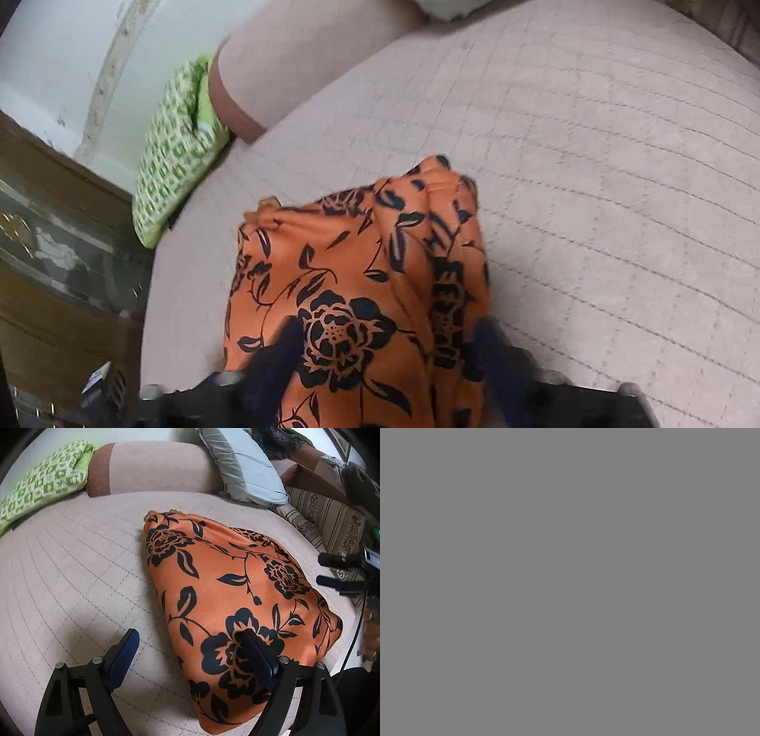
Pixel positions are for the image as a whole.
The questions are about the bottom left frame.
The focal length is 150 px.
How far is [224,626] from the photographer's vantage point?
0.371 ft

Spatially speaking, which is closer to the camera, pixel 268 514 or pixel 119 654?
pixel 119 654

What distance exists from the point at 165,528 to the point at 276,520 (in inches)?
20.31

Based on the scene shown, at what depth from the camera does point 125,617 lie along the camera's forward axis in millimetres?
159

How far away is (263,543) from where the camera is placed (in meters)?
0.227

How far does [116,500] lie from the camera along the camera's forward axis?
34.0 centimetres

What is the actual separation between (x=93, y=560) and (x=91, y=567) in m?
0.017

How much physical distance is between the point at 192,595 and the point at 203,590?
0.41 inches

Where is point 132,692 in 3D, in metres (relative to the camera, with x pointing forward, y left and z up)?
(0.111, 0.056, -0.101)

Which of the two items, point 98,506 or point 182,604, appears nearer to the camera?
point 182,604

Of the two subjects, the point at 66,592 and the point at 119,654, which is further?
the point at 66,592

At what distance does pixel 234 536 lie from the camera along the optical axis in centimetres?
21.7

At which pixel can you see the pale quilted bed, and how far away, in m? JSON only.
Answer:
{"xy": [71, 575], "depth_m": 0.170}

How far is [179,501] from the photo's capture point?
0.378 m

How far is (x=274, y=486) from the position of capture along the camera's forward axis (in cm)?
44.1

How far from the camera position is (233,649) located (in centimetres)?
10.4

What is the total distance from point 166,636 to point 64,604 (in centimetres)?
14.7

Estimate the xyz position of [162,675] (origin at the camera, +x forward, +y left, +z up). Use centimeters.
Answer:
(13.0, 2.7, -8.6)
